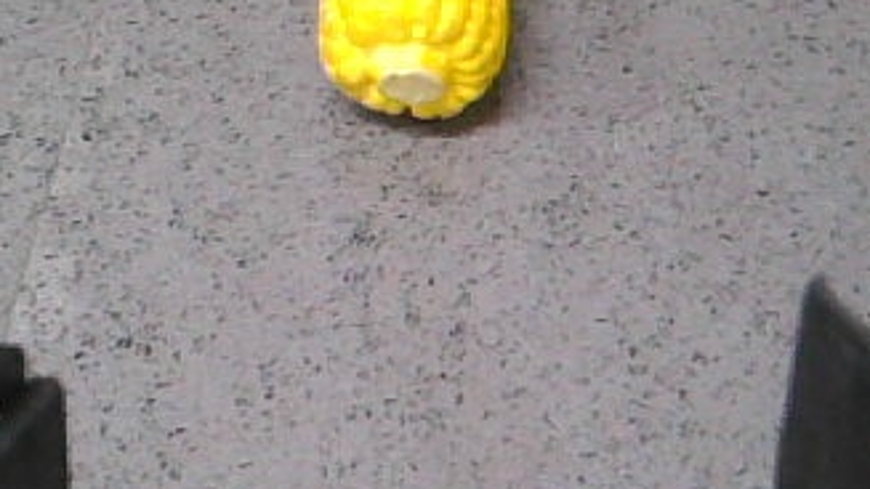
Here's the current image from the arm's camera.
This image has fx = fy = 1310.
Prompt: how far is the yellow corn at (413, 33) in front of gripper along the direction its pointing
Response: approx. 0.216 m

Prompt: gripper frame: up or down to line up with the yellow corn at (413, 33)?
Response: down

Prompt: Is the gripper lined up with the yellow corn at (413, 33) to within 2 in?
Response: yes

